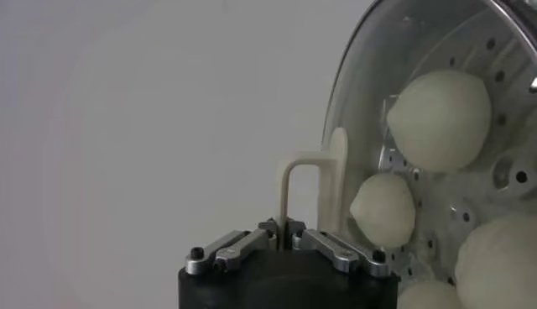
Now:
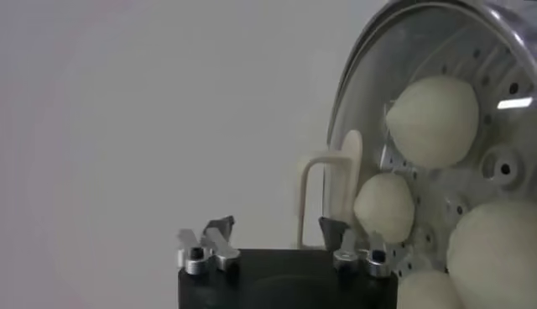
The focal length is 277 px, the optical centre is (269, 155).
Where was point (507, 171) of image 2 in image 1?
[523, 179]
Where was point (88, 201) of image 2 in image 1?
[73, 199]
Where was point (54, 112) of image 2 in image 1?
[33, 106]
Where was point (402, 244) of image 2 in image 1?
[401, 249]
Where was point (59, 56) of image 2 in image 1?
[35, 45]
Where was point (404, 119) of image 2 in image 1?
[406, 118]
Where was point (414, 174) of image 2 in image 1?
[416, 175]
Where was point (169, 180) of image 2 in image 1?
[157, 177]
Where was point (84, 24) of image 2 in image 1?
[60, 10]
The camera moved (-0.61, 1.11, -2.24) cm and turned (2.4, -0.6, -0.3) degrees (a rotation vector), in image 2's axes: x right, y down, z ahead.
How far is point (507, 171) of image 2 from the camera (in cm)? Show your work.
In image 1: (523, 179)
Lens distortion: small
Without the rotation = (523, 179) rotated by (-2.4, 0.6, 0.3) degrees = (529, 192)
Shift in x = 529 - 507 = 22 px
Pixels from centre = 529 - 269 = 260 px
Depth = (focal length · move right - pixels from centre · move ahead) / shift = (277 · (-0.61) - 260 · (-2.24)) / 22 = (-168.97 - (-582.4)) / 22 = 413.43 / 22 = 18.8 cm
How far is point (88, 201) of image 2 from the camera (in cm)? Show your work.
In image 1: (73, 199)
Lens distortion: small
Without the rotation = (73, 199) rotated by (-2.4, 0.6, 0.3) degrees = (76, 210)
Shift in x = 76 - 88 = -12 px
Pixels from centre = 76 - 269 = -193 px
Depth = (focal length · move right - pixels from centre · move ahead) / shift = (277 · (-0.61) - (-193) · (-2.24)) / (-12) = (-168.97 - 432.32) / (-12) = -601.29 / (-12) = 50.1 cm
